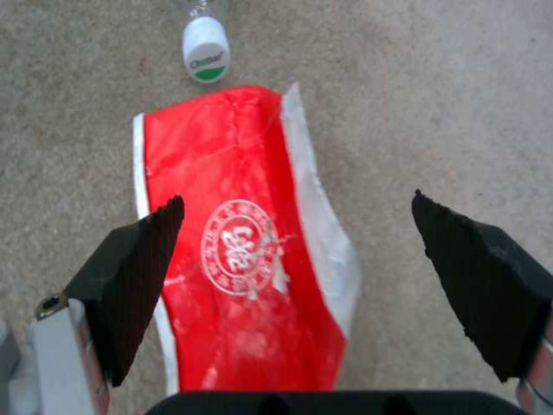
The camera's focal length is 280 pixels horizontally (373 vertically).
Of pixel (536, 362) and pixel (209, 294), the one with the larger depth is pixel (209, 294).
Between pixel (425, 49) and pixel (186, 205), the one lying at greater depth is pixel (425, 49).
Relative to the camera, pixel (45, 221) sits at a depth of 0.151 m.
